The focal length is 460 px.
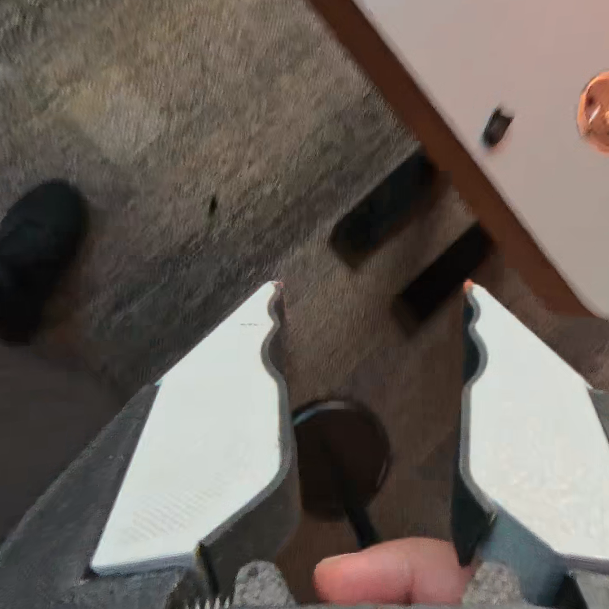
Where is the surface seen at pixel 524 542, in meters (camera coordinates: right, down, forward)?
(0.032, 0.034, 0.059)

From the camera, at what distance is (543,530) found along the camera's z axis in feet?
0.193

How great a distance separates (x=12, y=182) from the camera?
87.2 centimetres

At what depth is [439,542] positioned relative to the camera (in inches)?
4.26

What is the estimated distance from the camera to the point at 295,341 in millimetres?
913

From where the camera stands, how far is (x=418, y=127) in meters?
0.197

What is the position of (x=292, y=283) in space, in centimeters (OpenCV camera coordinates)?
(-1.4, -3.8, 91.2)

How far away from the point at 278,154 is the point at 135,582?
0.905 m

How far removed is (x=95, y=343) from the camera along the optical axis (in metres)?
0.884

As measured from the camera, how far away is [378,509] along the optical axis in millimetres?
926

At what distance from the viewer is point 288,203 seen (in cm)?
91.1

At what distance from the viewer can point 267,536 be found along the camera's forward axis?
0.230 feet

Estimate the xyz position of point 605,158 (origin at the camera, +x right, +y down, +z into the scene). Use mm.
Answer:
(132, -64, 184)
